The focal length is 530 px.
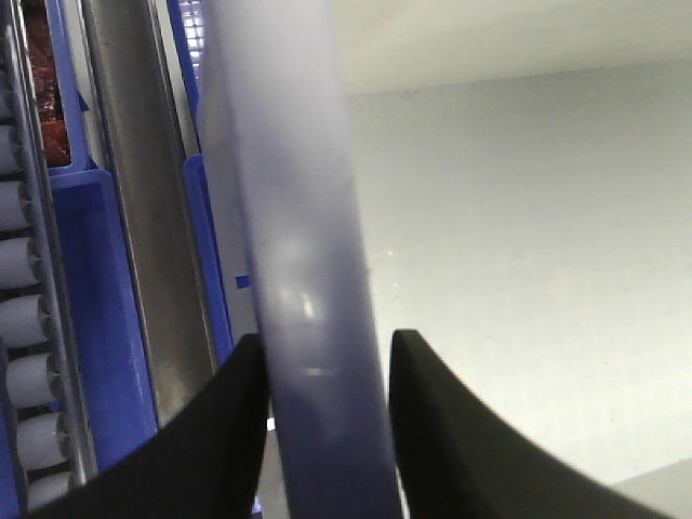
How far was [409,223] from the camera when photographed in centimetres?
29.4

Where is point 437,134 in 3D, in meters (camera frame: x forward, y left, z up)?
(0.300, -0.059, 0.057)

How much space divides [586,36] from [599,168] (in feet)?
0.29

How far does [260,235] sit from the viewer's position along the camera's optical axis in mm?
85

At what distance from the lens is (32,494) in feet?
0.99

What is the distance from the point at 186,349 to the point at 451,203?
0.568 feet

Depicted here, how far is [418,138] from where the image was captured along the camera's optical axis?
0.30 metres

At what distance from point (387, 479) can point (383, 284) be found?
223 mm

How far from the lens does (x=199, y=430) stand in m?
0.08

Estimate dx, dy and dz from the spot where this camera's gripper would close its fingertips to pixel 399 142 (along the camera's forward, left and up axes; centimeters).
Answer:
(17.4, -3.7, 8.2)

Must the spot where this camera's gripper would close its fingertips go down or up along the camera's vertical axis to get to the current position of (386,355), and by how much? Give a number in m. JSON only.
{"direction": "down", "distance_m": 0.032}

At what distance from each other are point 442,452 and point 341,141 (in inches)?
1.92

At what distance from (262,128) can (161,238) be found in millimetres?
252

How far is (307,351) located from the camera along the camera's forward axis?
0.09 m

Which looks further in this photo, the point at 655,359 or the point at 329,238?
the point at 655,359

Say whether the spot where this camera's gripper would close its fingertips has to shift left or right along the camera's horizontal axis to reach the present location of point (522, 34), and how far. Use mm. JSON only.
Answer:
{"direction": "right", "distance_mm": 87}

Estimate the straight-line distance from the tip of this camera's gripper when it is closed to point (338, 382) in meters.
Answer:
0.04

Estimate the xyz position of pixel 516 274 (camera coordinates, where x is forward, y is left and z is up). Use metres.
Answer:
(0.307, -0.106, -0.022)

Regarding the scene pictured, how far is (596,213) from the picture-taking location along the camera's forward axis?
1.057 feet

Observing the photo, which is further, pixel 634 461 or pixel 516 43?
pixel 634 461

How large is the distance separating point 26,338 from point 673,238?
15.70 inches

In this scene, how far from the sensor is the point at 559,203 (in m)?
0.32

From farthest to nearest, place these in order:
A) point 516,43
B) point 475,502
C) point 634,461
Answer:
point 634,461
point 516,43
point 475,502

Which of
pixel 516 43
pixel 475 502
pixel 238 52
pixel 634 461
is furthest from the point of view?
pixel 634 461

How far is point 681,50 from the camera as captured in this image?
319mm

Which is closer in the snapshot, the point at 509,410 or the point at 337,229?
the point at 337,229

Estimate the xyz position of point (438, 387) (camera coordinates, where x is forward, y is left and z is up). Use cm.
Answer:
(9.2, -1.8, -2.6)
